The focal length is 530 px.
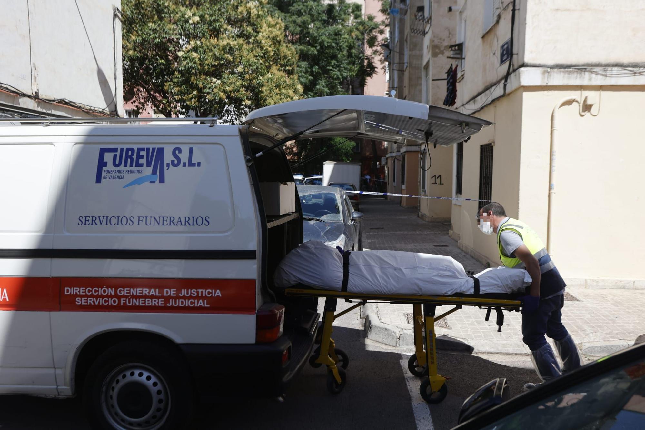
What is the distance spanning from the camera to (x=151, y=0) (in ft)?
58.5

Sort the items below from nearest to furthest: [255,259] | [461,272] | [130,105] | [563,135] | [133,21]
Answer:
[255,259] → [461,272] → [563,135] → [133,21] → [130,105]

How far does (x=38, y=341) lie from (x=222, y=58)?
49.2 feet

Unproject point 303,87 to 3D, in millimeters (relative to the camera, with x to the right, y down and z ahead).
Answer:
(-1070, -7330, 30500)

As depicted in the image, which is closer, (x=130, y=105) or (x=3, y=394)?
(x=3, y=394)

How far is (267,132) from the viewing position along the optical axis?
5.09 meters

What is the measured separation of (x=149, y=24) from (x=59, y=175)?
15681mm

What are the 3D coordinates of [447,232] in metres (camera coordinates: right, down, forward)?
(3.87, 0.53, 16.39)

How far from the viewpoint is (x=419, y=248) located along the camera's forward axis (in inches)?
501

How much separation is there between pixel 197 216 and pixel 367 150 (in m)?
51.2

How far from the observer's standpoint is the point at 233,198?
3533mm

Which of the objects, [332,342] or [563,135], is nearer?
[332,342]

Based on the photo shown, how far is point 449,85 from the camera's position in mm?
14508

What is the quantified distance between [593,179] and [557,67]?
6.07 ft

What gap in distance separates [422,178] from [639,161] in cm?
1469

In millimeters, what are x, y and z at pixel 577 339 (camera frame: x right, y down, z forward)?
(2893, 1413, 6000)

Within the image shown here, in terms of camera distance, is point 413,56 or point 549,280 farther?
point 413,56

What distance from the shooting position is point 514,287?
13.9 ft

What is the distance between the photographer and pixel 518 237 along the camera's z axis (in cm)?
440

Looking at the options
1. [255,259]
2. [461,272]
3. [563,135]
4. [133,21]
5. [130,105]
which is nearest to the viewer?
[255,259]

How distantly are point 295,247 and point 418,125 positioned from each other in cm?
173

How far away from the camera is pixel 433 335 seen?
439 cm

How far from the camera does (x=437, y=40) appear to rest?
62.5ft
